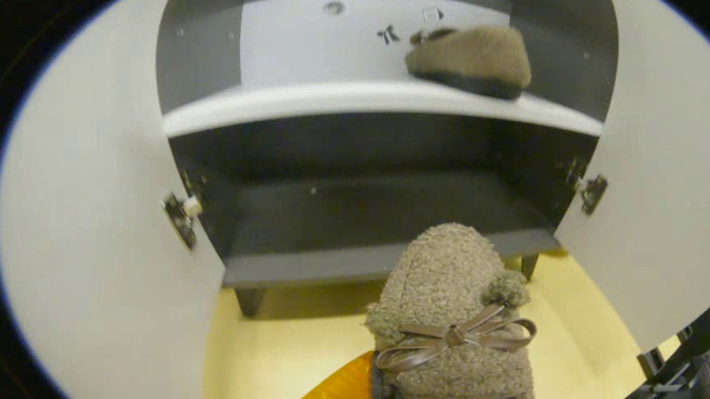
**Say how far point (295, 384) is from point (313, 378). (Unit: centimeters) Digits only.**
2.4

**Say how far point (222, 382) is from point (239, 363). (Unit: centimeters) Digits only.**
4.1

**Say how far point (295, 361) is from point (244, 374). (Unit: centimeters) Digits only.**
7.0

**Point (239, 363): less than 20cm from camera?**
no

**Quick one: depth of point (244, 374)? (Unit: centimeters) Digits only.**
22.8

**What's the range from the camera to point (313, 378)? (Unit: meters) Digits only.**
0.229

